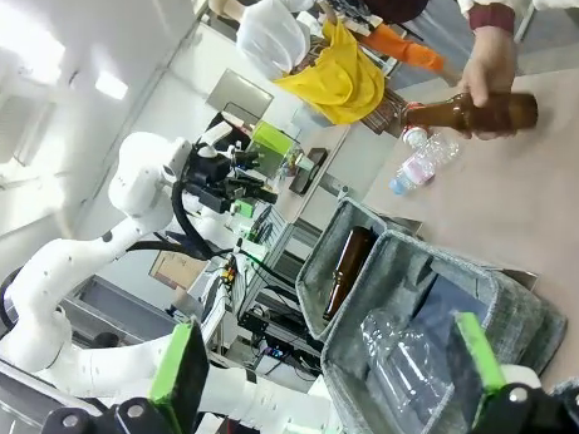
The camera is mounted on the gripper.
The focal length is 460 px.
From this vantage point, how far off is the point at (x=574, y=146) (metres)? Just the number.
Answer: 0.485
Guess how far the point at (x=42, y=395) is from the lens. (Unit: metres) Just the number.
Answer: 3.180
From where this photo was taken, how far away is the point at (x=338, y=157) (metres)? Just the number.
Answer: 2.290
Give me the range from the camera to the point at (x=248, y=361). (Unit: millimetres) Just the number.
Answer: 2525
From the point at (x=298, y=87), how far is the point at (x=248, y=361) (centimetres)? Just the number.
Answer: 155.8
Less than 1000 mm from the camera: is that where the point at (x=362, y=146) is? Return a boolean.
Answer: False
